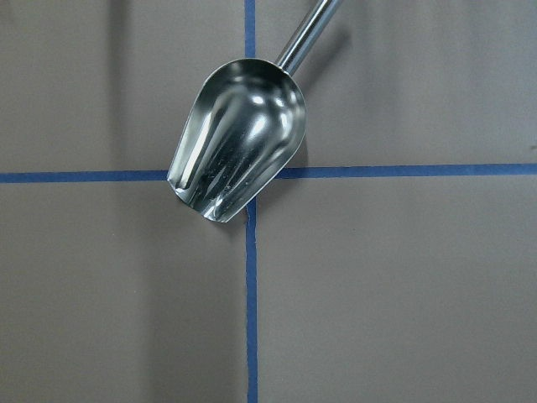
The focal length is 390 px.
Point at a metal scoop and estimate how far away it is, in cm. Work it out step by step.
Position in the image: (245, 126)
Edge pixels: (210, 77), (304, 124)
Apparent size = √((304 - 210)² + (124 - 77)²) = 105 px
Actual size ≈ 8.9 cm
Distance from the camera = focal length × actual size / apparent size = 390 × 8.9 / 105 = 33.1 cm
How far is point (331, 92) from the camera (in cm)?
36.4
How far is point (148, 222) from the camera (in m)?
0.373
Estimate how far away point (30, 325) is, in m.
0.378
